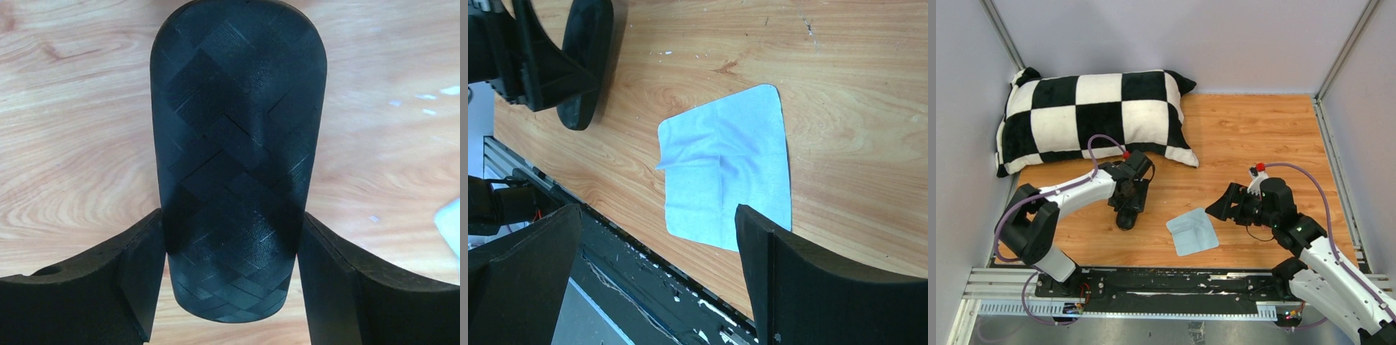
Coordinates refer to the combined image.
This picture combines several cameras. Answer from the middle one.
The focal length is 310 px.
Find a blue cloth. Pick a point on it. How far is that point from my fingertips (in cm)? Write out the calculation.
Where the fingertips would meet: at (657, 211), depth ≈ 14.9 cm
Blue cloth: at (726, 169), depth ≈ 27.0 cm
Forward = object depth - fingertip depth = 27.0 - 14.9 = 12.1 cm
Right of the fingertips ≈ 5.6 cm
Down from the fingertips ≈ -2.1 cm
Straight-line distance = sqrt(forward^2 + right^2 + down^2) = sqrt(12.1^2 + 5.6^2 + (-2.1)^2) = 13.5 cm
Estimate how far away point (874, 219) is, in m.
0.197
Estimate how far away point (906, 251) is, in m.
0.186
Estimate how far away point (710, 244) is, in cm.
29.0
